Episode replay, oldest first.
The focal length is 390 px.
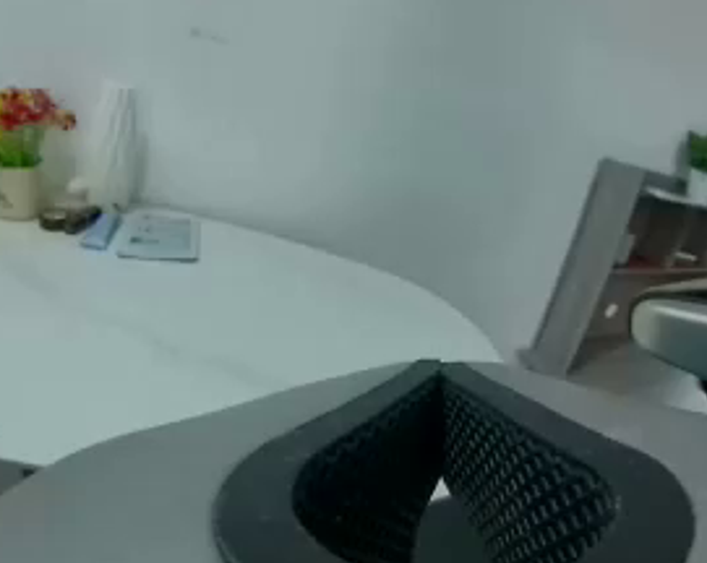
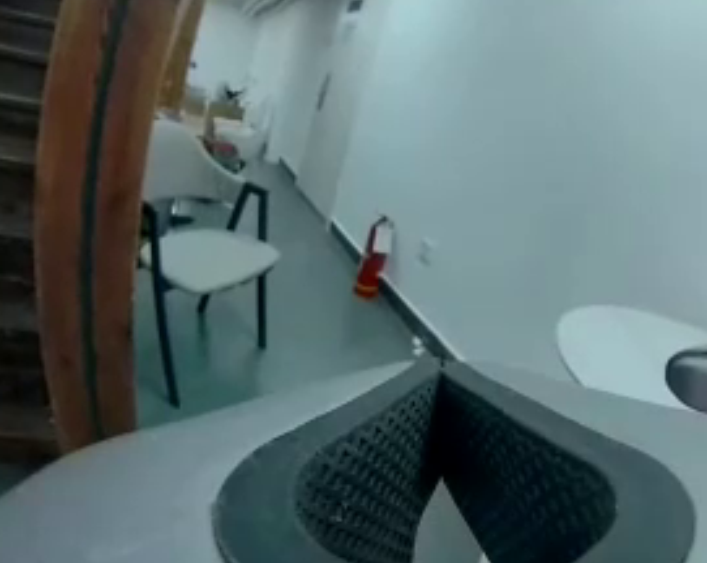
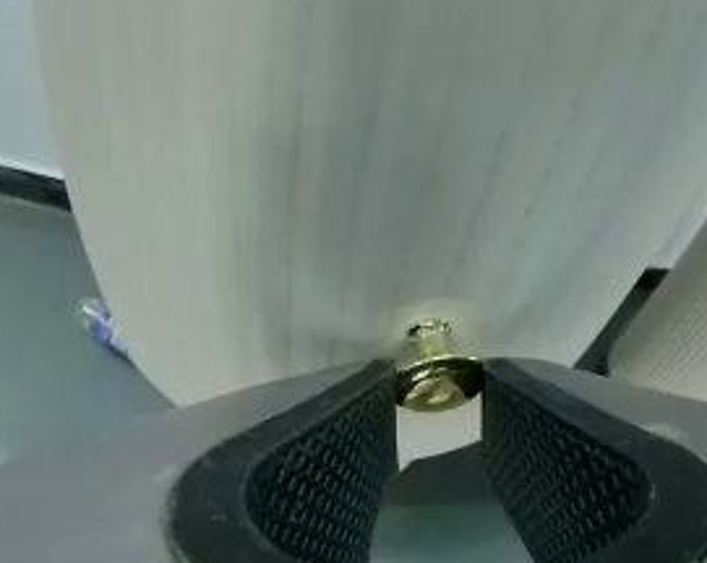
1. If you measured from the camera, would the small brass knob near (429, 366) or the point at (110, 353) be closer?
The small brass knob near (429, 366)
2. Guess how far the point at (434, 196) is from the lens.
About 9.2 cm
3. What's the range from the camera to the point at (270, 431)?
About 8.0 cm
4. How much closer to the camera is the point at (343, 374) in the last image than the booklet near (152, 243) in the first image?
47.6 cm
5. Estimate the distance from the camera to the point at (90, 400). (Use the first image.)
About 33.6 cm
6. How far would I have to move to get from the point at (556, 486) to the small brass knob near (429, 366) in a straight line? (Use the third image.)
About 4.5 cm
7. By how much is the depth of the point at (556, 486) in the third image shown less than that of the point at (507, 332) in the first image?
97.3 cm
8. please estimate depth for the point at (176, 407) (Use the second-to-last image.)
About 127.1 cm
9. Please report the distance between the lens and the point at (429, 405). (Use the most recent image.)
About 11.5 cm
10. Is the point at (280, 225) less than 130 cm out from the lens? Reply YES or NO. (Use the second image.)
NO
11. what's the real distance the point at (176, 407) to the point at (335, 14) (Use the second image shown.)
About 375.5 cm
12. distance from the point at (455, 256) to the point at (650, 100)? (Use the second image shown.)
About 102.6 cm
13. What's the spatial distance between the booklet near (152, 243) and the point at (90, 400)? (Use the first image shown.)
About 30.2 cm
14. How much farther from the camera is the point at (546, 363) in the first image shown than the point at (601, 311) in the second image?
33.3 cm
